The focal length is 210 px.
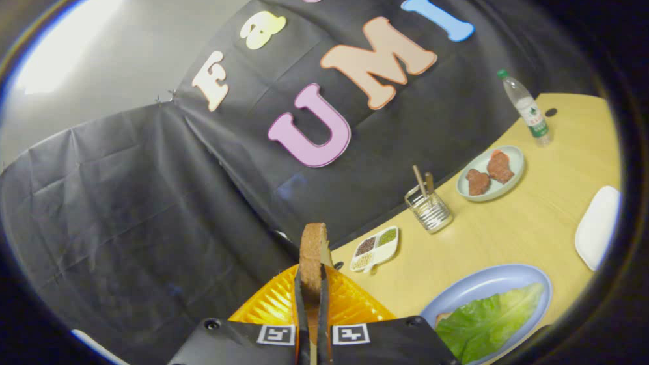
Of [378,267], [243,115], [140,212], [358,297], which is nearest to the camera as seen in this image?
[358,297]

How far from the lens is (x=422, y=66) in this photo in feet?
2.079

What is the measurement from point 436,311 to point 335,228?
73.7 cm

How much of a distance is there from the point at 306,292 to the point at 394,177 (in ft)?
2.528

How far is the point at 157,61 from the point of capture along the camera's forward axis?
0.896 metres

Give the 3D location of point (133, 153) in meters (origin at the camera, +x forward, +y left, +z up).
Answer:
(0.718, 0.929, 0.165)

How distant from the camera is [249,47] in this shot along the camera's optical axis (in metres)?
0.829

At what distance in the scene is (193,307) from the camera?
20.52 inches

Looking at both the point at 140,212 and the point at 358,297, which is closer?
the point at 358,297

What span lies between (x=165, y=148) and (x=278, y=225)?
0.750 meters

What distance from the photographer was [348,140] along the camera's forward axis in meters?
0.835

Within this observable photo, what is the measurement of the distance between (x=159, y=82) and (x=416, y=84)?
163.7 cm

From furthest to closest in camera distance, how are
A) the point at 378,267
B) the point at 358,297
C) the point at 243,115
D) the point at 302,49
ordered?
1. the point at 243,115
2. the point at 302,49
3. the point at 378,267
4. the point at 358,297

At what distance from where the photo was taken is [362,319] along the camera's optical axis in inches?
3.03

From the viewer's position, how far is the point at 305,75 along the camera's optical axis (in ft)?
2.625

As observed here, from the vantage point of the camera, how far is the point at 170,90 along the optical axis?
1.122 metres

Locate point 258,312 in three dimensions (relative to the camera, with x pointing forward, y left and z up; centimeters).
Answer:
(8.0, 3.1, -7.1)

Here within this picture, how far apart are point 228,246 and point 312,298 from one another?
31.77 inches

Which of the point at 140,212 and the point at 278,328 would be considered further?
the point at 140,212

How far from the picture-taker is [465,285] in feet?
0.772

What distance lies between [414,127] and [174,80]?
1.581 meters

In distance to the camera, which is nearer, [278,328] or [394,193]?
[278,328]

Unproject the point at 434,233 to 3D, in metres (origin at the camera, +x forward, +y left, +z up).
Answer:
(0.465, -0.273, -0.144)
